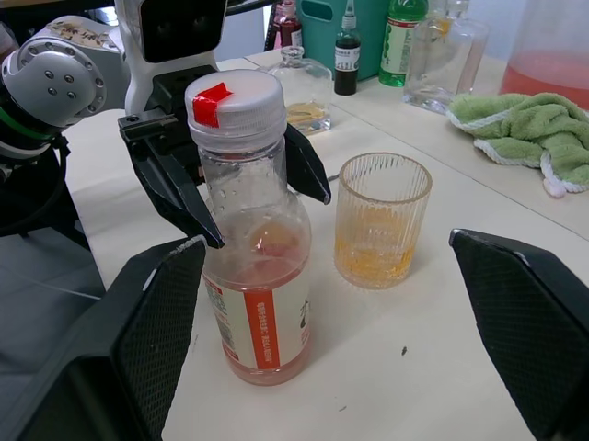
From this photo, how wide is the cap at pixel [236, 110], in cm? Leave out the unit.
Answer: 3.6
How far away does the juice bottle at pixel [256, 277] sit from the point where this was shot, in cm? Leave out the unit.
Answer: 17.3
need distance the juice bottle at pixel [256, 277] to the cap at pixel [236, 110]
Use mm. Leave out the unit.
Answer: 81
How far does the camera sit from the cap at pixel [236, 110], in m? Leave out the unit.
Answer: 0.127
